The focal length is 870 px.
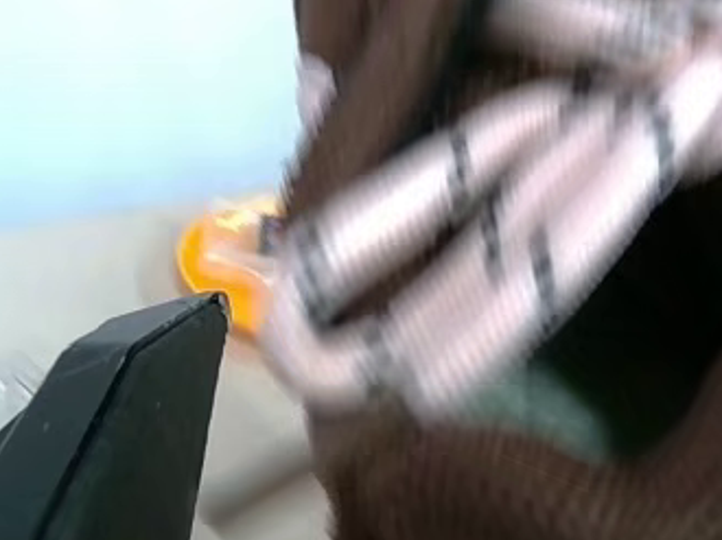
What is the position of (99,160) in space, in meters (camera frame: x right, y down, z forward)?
(-0.216, -0.091, 0.746)

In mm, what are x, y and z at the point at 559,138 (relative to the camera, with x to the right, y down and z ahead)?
(15, -10, 64)

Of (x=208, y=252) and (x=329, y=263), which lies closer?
(x=329, y=263)

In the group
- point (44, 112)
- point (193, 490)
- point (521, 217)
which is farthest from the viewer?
point (44, 112)

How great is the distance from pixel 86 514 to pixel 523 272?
1.49 inches

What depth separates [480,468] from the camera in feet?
0.20

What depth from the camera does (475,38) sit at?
6.9cm

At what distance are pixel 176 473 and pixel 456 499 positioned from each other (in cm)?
3.7

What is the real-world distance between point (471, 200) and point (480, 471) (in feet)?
0.07

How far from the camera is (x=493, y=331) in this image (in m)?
0.06

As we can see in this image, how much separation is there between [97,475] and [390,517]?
2.3 centimetres

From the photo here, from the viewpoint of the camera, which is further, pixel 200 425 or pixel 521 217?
pixel 200 425

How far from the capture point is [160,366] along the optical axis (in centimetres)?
8.5

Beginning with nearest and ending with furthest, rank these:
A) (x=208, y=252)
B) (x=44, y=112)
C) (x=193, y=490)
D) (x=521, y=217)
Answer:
(x=521, y=217) → (x=193, y=490) → (x=208, y=252) → (x=44, y=112)

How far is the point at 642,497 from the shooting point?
63 millimetres

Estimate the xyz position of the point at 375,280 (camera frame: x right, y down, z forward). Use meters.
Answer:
(0.001, 0.001, 0.067)

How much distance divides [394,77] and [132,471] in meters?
0.04

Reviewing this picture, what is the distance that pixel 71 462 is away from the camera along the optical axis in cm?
6.9

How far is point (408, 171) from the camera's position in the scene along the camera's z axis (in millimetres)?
66

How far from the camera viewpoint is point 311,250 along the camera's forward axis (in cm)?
6.6

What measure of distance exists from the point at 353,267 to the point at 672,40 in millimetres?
30

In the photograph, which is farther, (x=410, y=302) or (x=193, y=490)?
(x=193, y=490)

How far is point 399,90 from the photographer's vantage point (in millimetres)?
70
